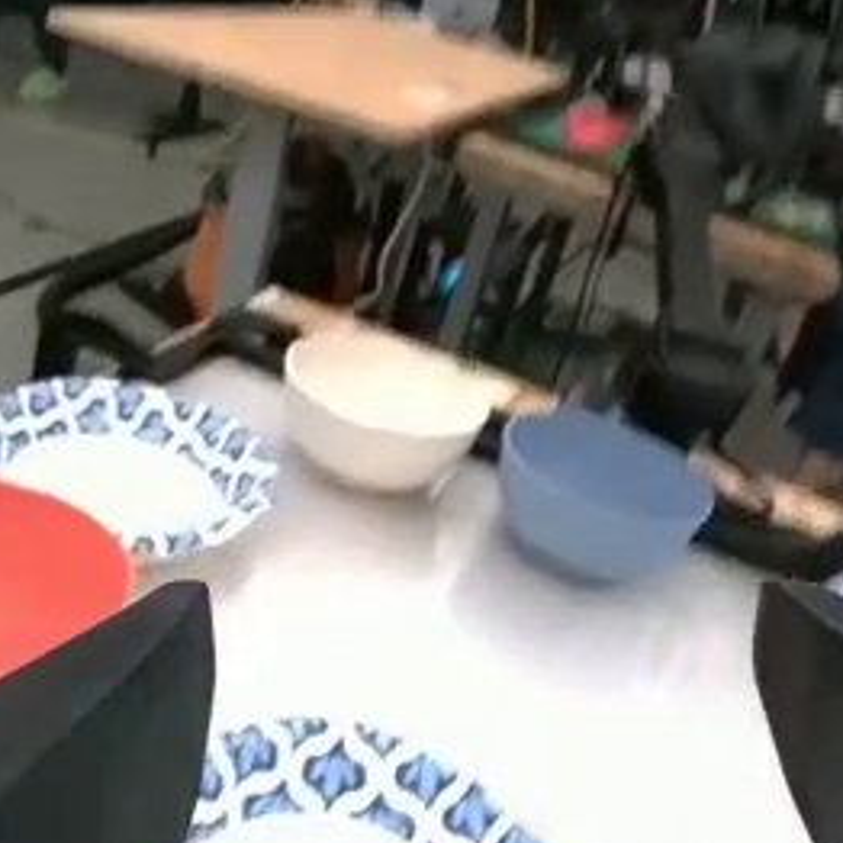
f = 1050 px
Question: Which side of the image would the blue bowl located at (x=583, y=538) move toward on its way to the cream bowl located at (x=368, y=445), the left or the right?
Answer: left

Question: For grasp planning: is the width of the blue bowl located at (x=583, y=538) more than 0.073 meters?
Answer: yes

